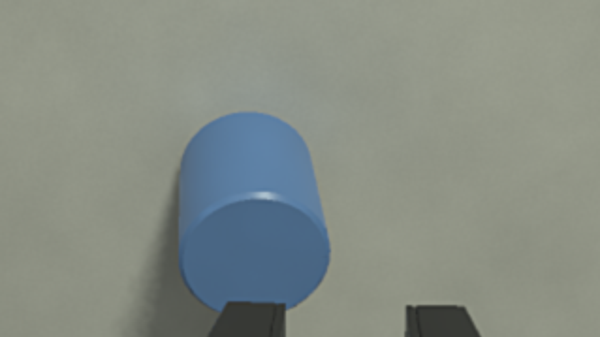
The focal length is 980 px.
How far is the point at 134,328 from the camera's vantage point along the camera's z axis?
10.07 inches

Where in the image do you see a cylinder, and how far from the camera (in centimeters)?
[251, 213], 19.7 centimeters

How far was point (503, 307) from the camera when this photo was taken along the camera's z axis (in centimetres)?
26.5

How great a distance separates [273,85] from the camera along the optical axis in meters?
0.226

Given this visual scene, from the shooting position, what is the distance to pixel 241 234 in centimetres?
19.9

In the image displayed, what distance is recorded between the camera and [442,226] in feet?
0.820

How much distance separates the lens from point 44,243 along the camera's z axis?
24.1 cm
